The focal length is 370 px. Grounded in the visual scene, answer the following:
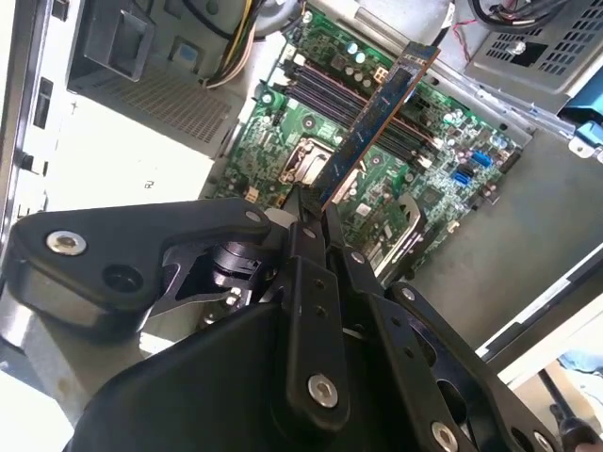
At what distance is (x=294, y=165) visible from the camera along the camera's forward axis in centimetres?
36.1

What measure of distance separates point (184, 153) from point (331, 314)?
6.19 inches

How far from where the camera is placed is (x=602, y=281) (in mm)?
241

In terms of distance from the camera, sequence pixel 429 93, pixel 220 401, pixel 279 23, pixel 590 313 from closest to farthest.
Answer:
pixel 220 401
pixel 590 313
pixel 279 23
pixel 429 93

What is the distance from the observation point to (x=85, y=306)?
0.061m

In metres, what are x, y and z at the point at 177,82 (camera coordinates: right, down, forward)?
(-0.097, -0.113, 0.292)

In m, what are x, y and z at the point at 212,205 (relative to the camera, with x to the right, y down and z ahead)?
(-0.025, -0.006, 0.106)

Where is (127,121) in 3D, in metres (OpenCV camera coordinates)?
(-0.093, -0.056, 0.200)

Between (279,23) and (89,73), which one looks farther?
(279,23)

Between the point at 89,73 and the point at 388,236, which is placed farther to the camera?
the point at 388,236

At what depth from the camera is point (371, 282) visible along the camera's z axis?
0.378 ft

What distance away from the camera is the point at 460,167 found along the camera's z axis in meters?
0.363

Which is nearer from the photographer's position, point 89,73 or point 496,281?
point 89,73

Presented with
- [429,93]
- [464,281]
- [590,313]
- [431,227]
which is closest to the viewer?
[590,313]

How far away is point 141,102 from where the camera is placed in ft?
0.736

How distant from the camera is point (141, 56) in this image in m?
0.186

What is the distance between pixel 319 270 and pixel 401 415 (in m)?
0.042

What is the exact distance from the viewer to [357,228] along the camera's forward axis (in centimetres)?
40.2

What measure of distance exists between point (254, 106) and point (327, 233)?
0.764 ft

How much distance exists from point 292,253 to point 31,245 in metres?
0.062

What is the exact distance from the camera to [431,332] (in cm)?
10.4
